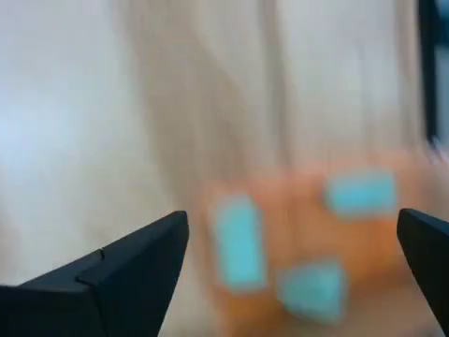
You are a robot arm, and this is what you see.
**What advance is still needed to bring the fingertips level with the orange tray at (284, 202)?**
I'd say 11.4cm.

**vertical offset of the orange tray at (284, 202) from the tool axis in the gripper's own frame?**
Move 4.6cm down.

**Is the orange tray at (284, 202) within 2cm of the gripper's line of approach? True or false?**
False

